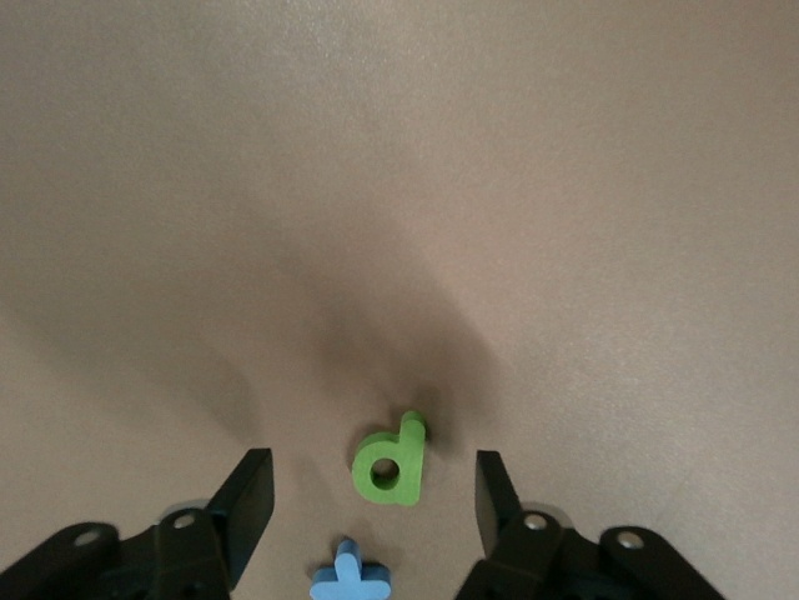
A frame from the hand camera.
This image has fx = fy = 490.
The blue cross-shaped letter — depth (mm)? Leave out the unit.
176
In the left-right direction, how far is the blue cross-shaped letter from the fingers (mm)? Leave out the unit. Positive means left.
8
In the wrist cam, what up/down offset separates the end effector's pointing axis from the blue cross-shaped letter (mm)? Leave out the unit. Positive means down.
37
